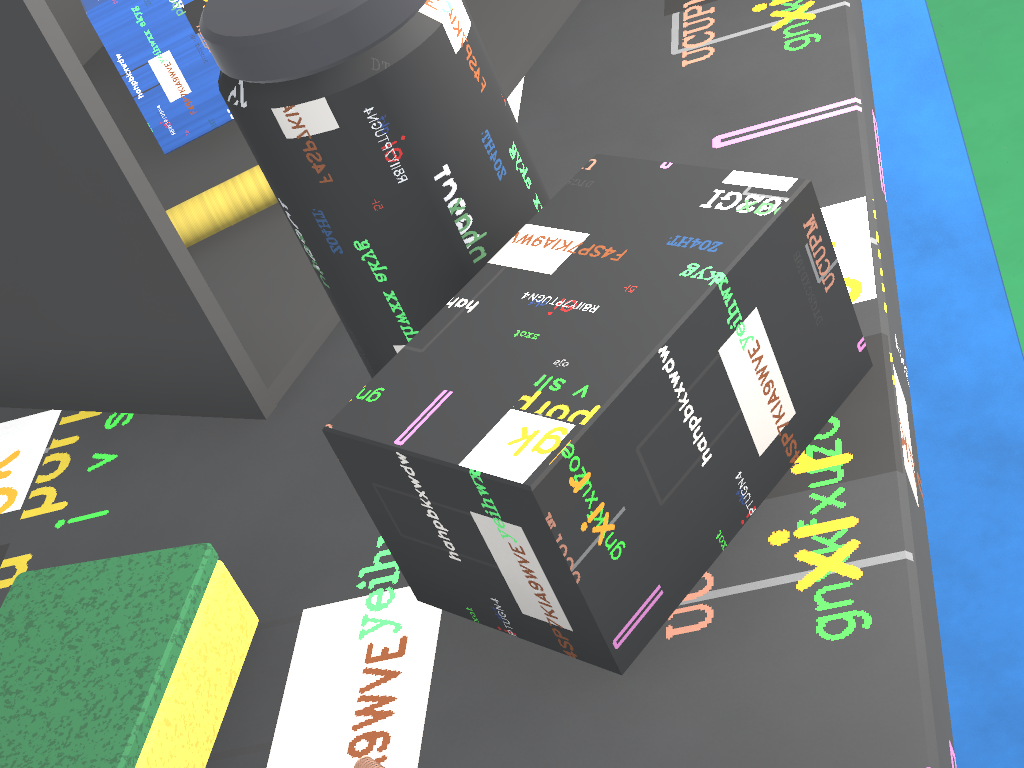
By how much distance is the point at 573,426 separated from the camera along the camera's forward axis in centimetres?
46.5

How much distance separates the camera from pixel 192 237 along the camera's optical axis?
735mm

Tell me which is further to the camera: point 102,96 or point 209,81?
point 102,96

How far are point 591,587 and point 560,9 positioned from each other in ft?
1.22

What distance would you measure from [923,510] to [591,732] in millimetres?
120

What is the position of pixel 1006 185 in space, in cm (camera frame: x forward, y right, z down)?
(217.8, 55.7, -22.4)

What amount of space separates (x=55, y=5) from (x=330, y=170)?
1.422 ft

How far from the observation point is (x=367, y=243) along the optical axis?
545 millimetres

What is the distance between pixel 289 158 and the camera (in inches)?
21.00

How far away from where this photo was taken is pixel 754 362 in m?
0.51

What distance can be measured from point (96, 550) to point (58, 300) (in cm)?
8.9

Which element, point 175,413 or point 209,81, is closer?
point 175,413

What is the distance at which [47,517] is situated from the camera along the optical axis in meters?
0.65

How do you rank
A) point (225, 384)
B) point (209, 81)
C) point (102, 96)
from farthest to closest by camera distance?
point (102, 96)
point (209, 81)
point (225, 384)

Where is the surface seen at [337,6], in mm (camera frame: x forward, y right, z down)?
(508, -46, -99)

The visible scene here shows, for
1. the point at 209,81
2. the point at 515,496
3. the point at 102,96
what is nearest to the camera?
the point at 515,496

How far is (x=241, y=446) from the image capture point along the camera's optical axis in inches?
25.03

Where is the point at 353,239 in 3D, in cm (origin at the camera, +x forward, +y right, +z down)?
(54.6, -4.5, -4.1)

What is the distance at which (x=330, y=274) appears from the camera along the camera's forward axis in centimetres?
56.3

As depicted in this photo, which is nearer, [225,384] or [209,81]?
[225,384]

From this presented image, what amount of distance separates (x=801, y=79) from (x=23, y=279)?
0.28m

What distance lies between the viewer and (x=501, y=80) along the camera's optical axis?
754 mm

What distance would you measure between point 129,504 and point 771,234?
0.25 m
